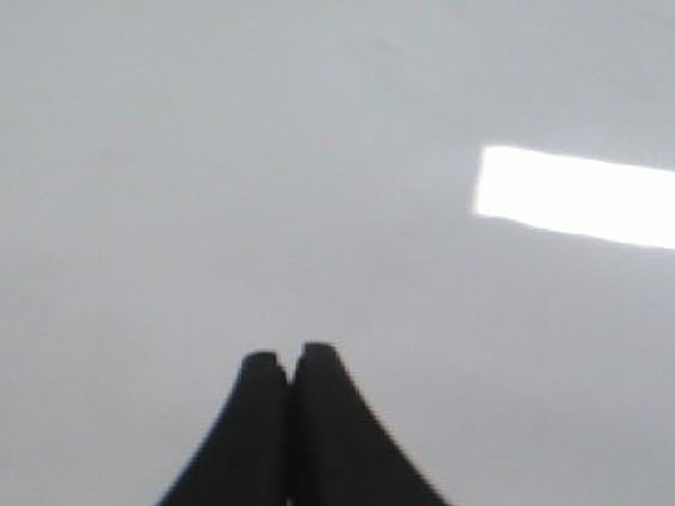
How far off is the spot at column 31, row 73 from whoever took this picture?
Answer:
35.6 cm
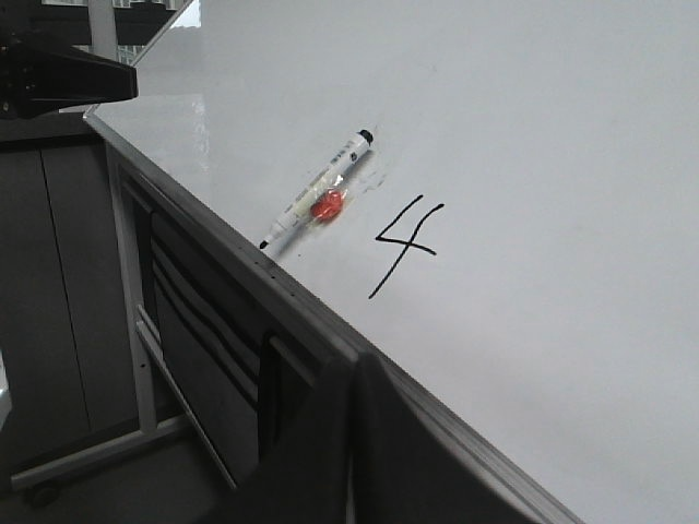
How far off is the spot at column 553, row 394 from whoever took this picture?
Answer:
27.4 cm
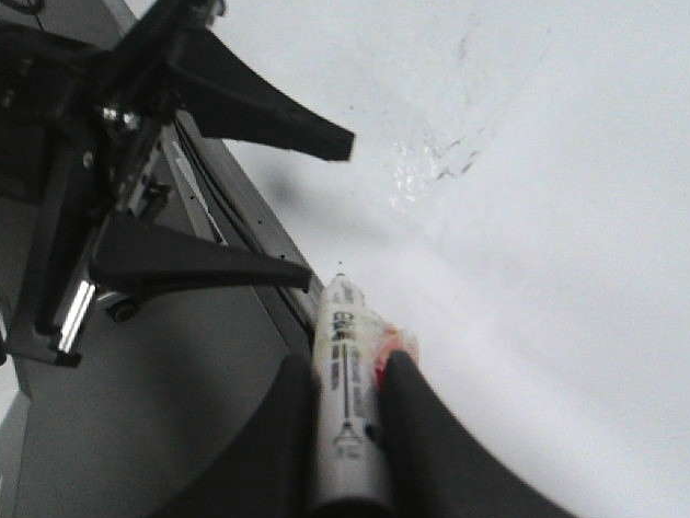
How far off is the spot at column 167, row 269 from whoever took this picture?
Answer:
18.1 cm
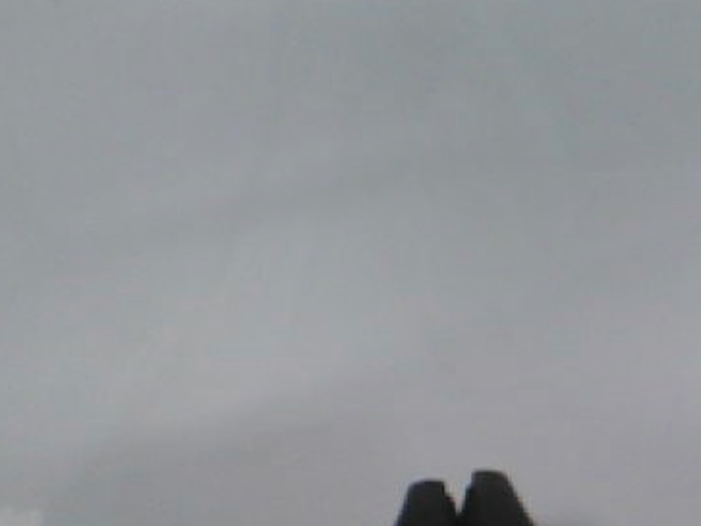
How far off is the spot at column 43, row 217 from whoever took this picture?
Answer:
18.2 cm
